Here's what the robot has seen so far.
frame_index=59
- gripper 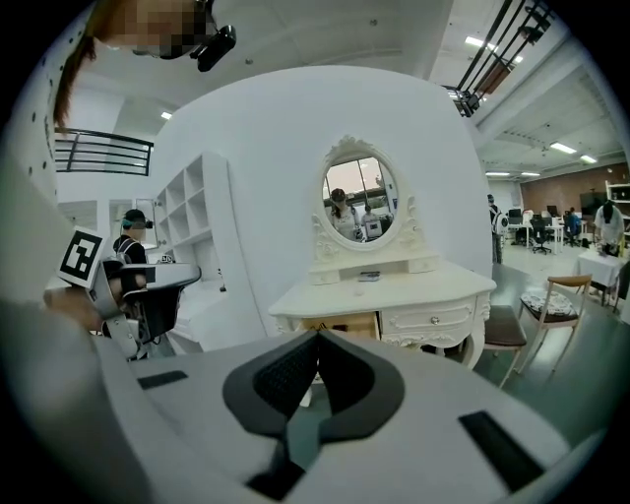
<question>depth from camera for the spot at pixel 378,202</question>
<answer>83.8 centimeters.</answer>
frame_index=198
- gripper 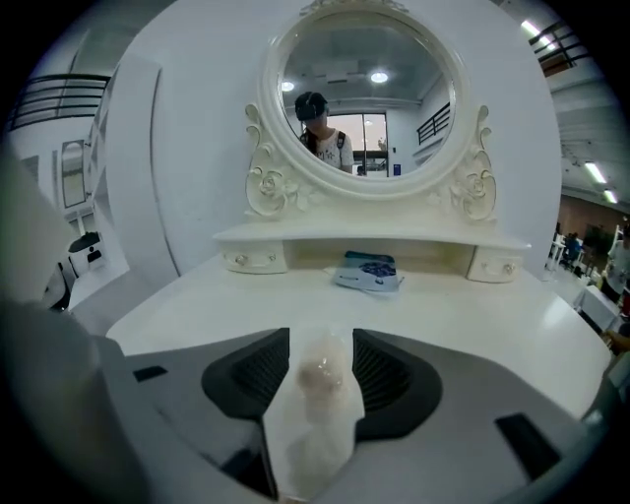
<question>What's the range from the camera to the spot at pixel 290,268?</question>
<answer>32.3 centimeters.</answer>
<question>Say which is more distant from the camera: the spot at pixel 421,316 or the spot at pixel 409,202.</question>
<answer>The spot at pixel 409,202.</answer>
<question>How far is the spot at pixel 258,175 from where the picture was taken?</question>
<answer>33.9 centimeters.</answer>
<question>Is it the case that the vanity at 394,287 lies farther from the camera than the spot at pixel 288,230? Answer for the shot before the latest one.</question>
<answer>No.</answer>
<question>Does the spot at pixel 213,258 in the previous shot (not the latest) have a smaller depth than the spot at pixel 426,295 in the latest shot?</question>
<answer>No.</answer>
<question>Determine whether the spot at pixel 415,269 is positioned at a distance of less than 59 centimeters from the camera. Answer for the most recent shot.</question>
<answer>Yes.</answer>
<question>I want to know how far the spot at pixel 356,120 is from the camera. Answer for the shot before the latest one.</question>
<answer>74.6 centimeters.</answer>
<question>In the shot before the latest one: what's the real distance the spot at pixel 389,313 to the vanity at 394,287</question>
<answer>14.0 centimeters.</answer>
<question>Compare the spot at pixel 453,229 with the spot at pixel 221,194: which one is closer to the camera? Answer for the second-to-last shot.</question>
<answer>The spot at pixel 453,229.</answer>
